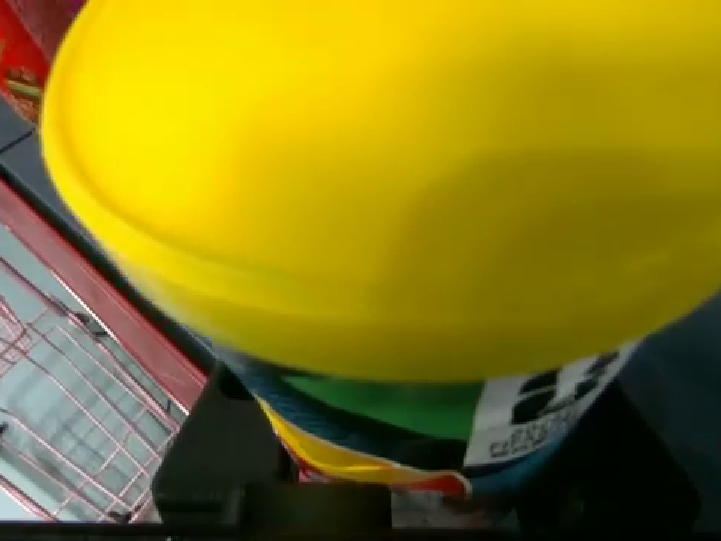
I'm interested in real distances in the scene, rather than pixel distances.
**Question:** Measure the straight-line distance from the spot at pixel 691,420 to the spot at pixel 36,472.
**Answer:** about 131.0 centimetres

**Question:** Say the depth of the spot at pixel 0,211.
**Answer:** about 38.7 centimetres

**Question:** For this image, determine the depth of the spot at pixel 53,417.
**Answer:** about 120.3 centimetres

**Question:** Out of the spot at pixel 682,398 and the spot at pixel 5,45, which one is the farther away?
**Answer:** the spot at pixel 5,45

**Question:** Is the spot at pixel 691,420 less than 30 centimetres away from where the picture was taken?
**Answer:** yes

